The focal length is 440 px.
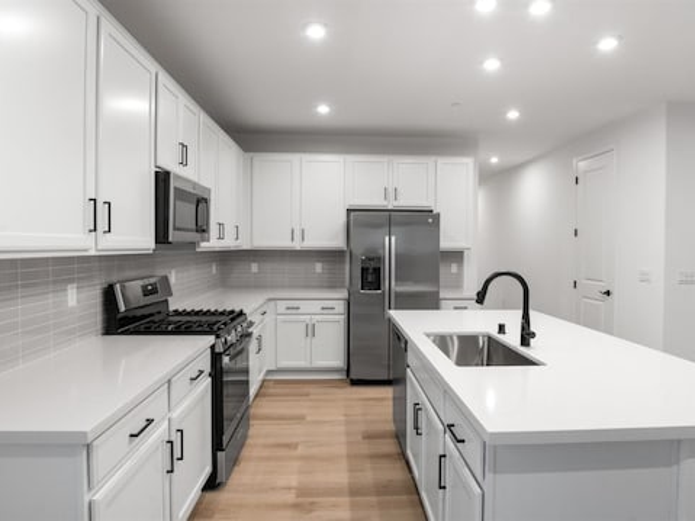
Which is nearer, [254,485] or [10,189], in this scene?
[10,189]

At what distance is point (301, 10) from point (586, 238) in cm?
411

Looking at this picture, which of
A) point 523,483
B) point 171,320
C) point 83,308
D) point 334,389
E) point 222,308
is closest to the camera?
point 523,483

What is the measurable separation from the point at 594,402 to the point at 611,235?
12.7 ft

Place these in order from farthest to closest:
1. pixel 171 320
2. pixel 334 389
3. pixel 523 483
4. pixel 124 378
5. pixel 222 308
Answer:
pixel 334 389 > pixel 222 308 > pixel 171 320 > pixel 124 378 > pixel 523 483

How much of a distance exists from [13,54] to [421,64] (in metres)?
2.40

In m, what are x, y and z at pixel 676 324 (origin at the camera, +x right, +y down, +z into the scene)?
(2.93, 0.57, 3.86)

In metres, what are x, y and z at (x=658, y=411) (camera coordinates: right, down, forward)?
(0.88, 0.43, 1.23)

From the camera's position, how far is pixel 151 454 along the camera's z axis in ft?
5.45

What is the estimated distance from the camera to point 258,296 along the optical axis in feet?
14.0

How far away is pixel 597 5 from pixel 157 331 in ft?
9.52

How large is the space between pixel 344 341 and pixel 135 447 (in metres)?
3.08

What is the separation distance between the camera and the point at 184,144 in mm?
2808

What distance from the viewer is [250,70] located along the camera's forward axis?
127 inches

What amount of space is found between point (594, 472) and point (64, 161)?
1.96 metres

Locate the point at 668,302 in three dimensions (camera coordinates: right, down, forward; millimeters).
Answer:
(2842, 372, 3849)

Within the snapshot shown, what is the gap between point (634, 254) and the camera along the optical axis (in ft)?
13.7

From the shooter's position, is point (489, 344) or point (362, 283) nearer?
point (489, 344)

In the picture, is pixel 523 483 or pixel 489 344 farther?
pixel 489 344

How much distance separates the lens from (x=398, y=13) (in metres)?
2.39

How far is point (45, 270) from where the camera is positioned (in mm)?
2032

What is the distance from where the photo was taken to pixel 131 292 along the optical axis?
2647 millimetres

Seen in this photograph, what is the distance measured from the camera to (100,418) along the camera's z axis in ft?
4.20
